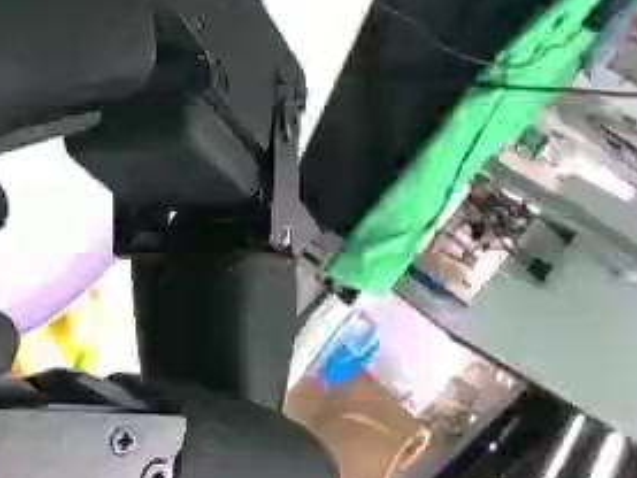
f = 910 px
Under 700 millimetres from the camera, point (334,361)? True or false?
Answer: false
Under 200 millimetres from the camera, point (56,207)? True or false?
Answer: false
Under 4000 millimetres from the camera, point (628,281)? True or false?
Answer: true
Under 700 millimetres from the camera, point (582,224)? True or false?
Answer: false
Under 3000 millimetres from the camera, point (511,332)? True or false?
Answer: true
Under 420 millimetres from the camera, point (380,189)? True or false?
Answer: false
